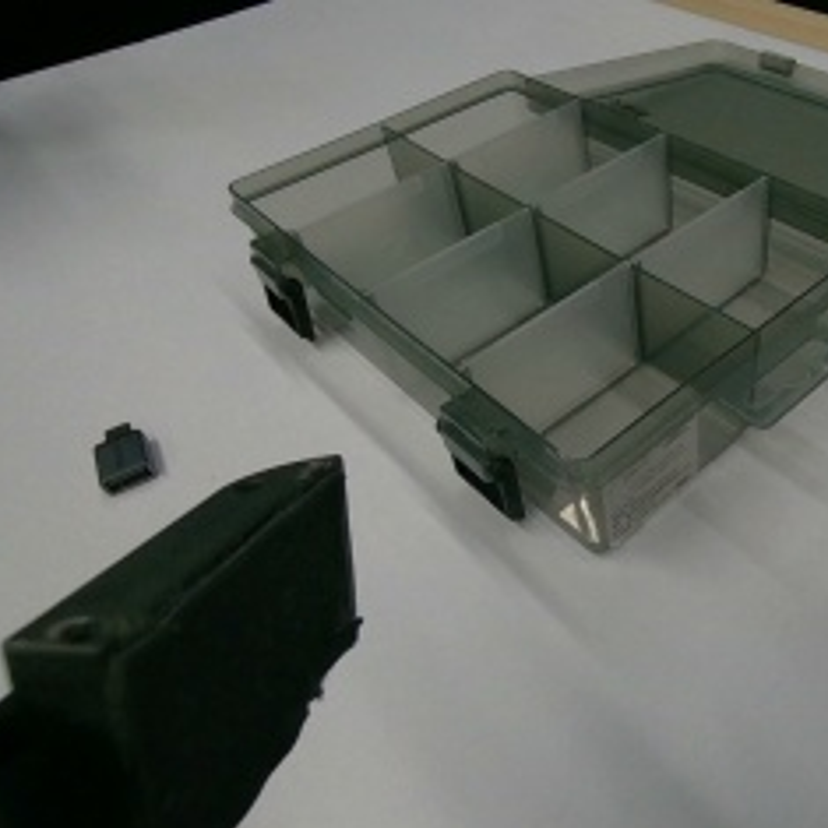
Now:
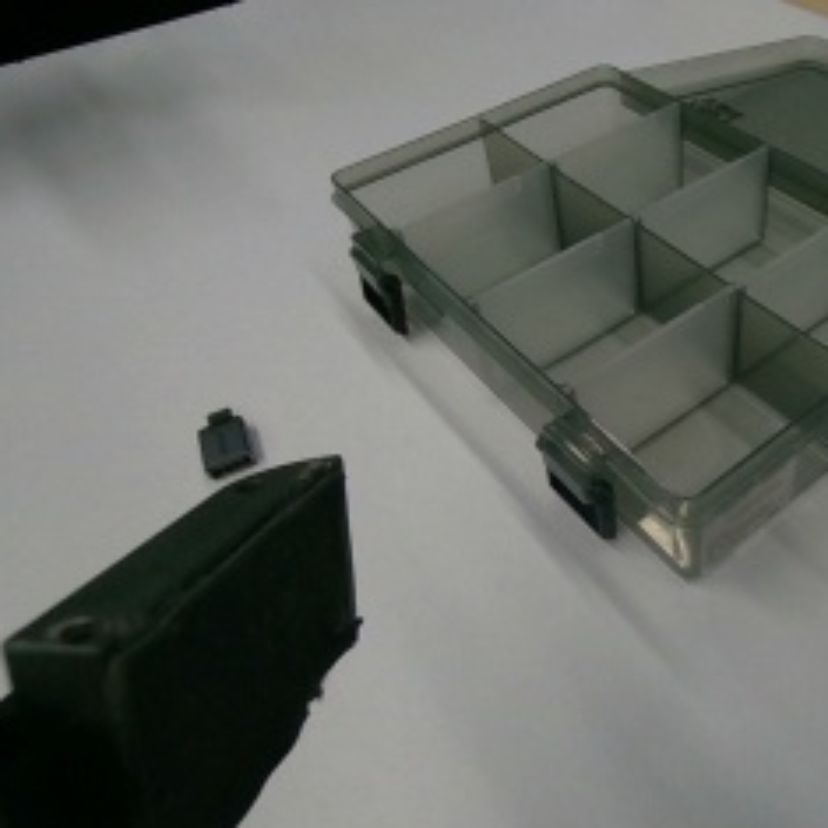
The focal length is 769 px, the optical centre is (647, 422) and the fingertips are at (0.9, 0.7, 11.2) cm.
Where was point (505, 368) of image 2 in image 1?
[403, 356]
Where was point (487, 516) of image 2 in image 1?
[396, 509]
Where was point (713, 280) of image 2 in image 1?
[610, 258]
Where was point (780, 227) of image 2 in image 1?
[686, 215]
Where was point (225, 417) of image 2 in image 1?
[123, 431]
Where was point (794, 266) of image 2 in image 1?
[690, 241]
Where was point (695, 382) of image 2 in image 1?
[601, 362]
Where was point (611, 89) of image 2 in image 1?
[513, 94]
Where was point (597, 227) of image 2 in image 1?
[496, 218]
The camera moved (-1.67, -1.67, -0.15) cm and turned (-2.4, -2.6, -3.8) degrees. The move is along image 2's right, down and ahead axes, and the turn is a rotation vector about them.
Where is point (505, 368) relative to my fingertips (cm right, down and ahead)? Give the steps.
Match in image 1: (403, 356)
Lens distortion: small
Without the rotation = (403, 356) rotated by (2.4, 2.6, 3.8) degrees = (446, 310)
Parallax in x = 446 - 505 = -59 px
Pixels from centre = 446 - 647 = -201 px
Depth = (focal length * move right - pixels from centre * move ahead) / parallax = (769 * (-1.67) - (-201) * (-0.15)) / (-59) = (-1284.23 - 30.15) / (-59) = -1314.38 / (-59) = 22.3 cm
Right of the camera = (x - centre x) * depth / focal length = (505 - 647) * 22.3 / 769 = -4.1 cm
Down from the camera = (y - centre y) * depth / focal length = (368 - 422) * 22.3 / 769 = -1.6 cm
From the fingertips = (right, down, depth) - fingertips = (-4.1, -1.6, 22.3) - (0.9, 0.7, 11.2) = (-5.0, -2.3, 11.1) cm
Would the fingertips close on that exact spot? no
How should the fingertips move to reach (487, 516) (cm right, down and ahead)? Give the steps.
Match in image 1: (396, 509)
Lens distortion: small
Without the rotation = (396, 509) rotated by (2.4, 2.6, 3.8) degrees = (431, 460)
Parallax in x = 431 - 487 = -56 px
Pixels from centre = 431 - 647 = -216 px
Depth = (focal length * move right - pixels from centre * move ahead) / parallax = (769 * (-1.67) - (-216) * (-0.15)) / (-56) = (-1284.23 - 32.4) / (-56) = -1316.63 / (-56) = 23.5 cm
Right of the camera = (x - centre x) * depth / focal length = (487 - 647) * 23.5 / 769 = -4.9 cm
Down from the camera = (y - centre y) * depth / focal length = (516 - 422) * 23.5 / 769 = 2.9 cm
From the fingertips = (right, down, depth) - fingertips = (-4.9, 2.9, 23.5) - (0.9, 0.7, 11.2) = (-5.8, 2.2, 12.3) cm
Would the fingertips close on that exact spot? no
